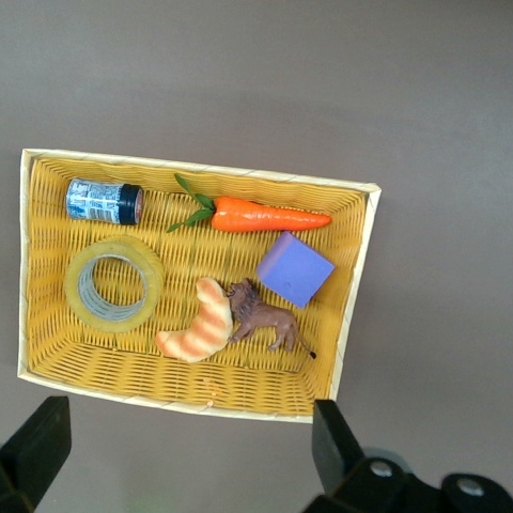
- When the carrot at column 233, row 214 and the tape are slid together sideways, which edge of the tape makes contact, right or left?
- right
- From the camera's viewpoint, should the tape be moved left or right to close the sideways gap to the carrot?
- right
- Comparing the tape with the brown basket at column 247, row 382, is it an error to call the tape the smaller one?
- no
